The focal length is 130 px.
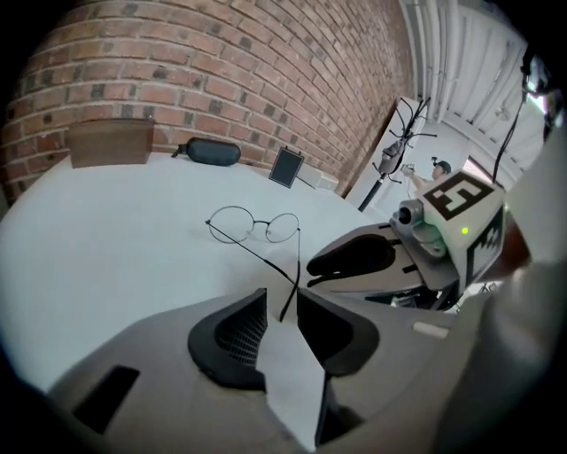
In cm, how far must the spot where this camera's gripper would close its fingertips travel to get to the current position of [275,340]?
6.0

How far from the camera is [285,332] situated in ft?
0.371

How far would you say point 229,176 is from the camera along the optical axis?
13.16 inches

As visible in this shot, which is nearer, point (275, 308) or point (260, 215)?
point (275, 308)

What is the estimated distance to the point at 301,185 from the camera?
1.917 ft

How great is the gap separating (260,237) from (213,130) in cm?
40.5

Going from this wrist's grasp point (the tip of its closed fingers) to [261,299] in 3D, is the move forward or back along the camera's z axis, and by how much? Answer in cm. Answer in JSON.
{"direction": "back", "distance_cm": 2.0}

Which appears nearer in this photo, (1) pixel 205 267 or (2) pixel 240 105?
(1) pixel 205 267

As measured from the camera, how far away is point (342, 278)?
4.39 inches

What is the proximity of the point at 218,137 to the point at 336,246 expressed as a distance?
1.587 feet

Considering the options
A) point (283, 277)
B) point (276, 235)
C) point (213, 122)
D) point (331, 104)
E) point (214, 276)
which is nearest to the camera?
point (214, 276)

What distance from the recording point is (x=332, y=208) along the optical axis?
0.504 metres

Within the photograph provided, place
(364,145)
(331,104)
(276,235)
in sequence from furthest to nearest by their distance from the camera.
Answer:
1. (364,145)
2. (331,104)
3. (276,235)

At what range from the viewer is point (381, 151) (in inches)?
39.48

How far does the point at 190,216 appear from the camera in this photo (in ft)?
0.572

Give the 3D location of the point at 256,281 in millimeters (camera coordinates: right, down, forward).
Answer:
(-31, 68, 147)

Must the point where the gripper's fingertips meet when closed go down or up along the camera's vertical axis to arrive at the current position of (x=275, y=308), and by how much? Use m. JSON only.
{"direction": "down", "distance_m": 0.038}

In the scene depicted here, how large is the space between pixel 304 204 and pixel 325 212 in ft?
0.280

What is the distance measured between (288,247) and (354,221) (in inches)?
16.48

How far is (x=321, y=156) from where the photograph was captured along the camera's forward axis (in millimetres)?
768

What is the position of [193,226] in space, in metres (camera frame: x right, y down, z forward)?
(-0.123, 0.004, 0.164)

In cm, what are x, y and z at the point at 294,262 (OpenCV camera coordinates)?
(1.7, 5.9, 19.9)

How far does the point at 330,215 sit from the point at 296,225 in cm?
20.0

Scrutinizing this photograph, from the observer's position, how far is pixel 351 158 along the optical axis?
100.0 centimetres

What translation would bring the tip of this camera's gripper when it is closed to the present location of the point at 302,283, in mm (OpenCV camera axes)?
(18, 28, 61)

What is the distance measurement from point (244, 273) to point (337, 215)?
1.372 ft
